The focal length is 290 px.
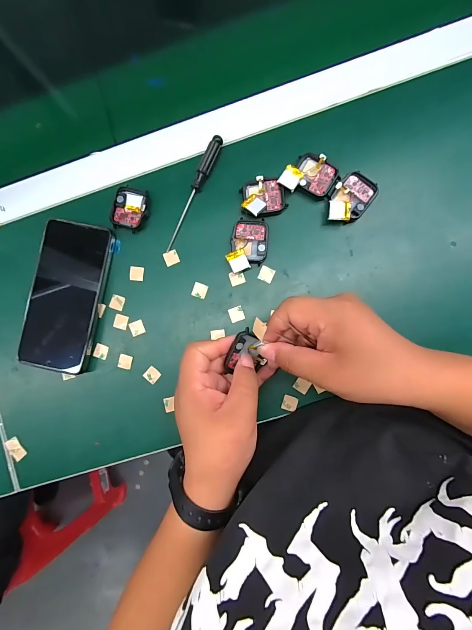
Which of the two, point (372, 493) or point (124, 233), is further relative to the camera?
point (124, 233)

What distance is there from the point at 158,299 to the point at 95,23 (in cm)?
80.4

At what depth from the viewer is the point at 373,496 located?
0.225 meters

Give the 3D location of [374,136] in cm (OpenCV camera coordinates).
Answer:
(14.8, -19.0, 31.5)

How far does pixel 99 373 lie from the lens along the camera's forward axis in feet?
1.088

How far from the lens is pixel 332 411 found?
0.921ft

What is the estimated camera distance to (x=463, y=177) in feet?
1.028

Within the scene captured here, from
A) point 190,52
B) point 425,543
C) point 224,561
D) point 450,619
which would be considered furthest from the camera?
point 190,52

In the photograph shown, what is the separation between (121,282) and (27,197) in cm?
17.0

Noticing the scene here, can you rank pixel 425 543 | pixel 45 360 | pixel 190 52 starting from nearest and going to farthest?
pixel 425 543 < pixel 45 360 < pixel 190 52

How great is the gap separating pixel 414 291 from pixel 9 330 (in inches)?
17.91

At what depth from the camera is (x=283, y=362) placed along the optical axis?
250mm

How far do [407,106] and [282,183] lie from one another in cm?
15.5

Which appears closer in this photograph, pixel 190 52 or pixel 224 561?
pixel 224 561

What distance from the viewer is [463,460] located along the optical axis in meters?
0.225

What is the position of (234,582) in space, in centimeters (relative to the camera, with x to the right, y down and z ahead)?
(-0.1, 18.2, 20.0)

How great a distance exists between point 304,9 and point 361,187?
0.406m

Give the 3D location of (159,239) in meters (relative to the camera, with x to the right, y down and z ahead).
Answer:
(-0.085, -0.084, 0.326)

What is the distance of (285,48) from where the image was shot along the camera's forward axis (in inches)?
20.38

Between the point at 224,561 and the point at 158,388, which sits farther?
the point at 158,388

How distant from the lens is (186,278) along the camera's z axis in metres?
0.325

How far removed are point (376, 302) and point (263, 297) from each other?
4.60 inches

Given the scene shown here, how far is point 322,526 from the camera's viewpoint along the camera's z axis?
219mm
